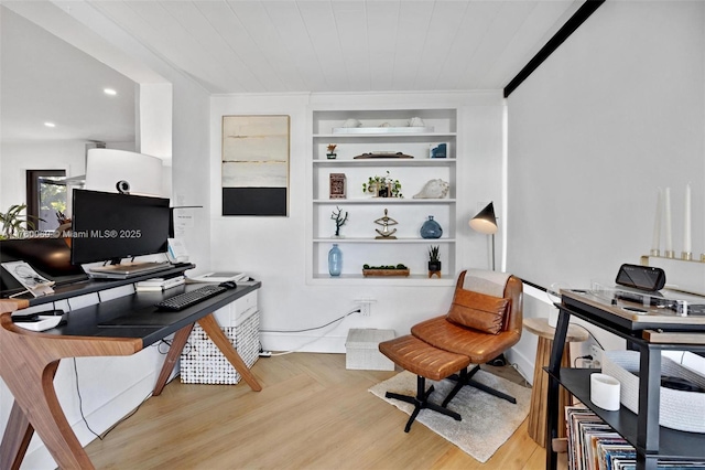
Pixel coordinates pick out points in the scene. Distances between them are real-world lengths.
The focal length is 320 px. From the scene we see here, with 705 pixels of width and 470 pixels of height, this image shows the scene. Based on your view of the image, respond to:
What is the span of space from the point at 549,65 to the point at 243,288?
264 cm

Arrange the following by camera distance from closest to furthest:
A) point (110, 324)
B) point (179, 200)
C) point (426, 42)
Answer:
point (110, 324)
point (426, 42)
point (179, 200)

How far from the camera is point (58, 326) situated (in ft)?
4.56

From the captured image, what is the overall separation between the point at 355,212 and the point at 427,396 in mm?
1790

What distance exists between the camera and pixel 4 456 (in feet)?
4.38

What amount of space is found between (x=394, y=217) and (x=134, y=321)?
2333mm

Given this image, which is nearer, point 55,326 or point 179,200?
point 55,326

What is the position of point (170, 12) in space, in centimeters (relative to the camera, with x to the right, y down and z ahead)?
(-105, -128, 183)

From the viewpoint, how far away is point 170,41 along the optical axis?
212cm

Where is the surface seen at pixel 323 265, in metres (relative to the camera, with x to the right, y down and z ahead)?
(-0.30, 0.31, 3.29)

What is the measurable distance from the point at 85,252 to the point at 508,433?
250cm

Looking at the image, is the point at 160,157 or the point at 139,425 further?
the point at 160,157

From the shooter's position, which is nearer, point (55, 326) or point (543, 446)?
point (55, 326)

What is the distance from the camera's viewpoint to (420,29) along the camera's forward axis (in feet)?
6.43

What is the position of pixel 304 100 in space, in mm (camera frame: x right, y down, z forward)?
(-451, -1258, 2986)

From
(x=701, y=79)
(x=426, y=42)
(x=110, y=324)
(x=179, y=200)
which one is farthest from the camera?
(x=179, y=200)

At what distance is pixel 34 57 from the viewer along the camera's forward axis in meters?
1.76

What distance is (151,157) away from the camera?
2.07 m

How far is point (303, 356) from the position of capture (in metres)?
2.92

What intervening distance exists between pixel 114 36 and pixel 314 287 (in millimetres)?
2306

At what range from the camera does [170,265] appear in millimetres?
2168

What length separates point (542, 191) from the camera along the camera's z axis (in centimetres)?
230

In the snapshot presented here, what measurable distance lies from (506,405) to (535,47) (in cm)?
246
